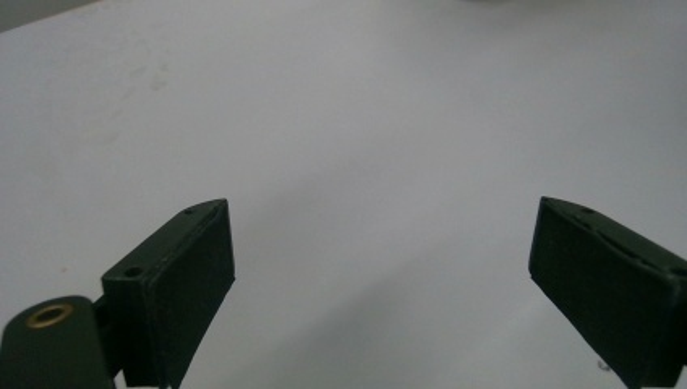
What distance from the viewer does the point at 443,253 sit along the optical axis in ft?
0.522

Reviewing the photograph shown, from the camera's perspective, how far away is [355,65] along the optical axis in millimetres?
246

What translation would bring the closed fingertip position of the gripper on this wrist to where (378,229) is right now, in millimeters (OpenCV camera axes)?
(7, 9, 56)

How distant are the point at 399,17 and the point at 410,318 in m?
0.232

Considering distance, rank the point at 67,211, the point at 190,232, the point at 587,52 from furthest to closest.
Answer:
the point at 587,52 → the point at 67,211 → the point at 190,232

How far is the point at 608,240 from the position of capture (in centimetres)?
7.2

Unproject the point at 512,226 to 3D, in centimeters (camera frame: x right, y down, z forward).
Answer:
(7.9, 1.5, 16.3)

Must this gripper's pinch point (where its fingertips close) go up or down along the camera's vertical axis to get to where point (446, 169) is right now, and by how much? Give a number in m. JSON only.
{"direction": "up", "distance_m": 0.021}

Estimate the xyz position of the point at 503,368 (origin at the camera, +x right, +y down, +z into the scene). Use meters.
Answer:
(0.059, 0.065, 0.130)

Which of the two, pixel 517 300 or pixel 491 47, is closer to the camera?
pixel 517 300

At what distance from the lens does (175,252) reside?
69 mm

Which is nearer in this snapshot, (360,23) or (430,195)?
(430,195)

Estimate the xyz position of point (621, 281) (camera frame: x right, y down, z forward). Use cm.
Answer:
(5.4, 1.7, 6.8)

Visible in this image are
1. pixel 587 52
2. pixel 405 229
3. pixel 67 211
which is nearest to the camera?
pixel 405 229

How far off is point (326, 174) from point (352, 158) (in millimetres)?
18

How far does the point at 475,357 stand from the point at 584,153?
0.405ft

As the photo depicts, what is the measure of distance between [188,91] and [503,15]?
9.39 inches

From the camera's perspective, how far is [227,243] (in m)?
0.093

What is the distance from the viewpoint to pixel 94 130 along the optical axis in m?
0.234

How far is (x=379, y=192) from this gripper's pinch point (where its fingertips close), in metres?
0.070

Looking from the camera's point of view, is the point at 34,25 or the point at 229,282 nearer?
the point at 229,282

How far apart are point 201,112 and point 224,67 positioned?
0.161 feet

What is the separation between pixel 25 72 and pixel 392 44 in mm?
297

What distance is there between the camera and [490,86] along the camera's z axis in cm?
22.0

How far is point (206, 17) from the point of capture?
0.309 metres

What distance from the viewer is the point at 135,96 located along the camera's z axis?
0.826ft

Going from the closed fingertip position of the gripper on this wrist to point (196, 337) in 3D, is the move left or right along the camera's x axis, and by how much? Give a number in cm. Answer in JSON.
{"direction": "left", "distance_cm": 4.2}
